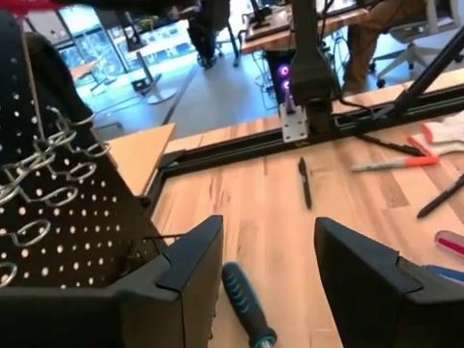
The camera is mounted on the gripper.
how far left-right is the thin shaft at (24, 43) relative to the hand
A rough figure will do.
It's 187mm left.
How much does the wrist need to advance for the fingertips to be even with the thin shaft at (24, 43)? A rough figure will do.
Roughly 175mm ahead of the tips.
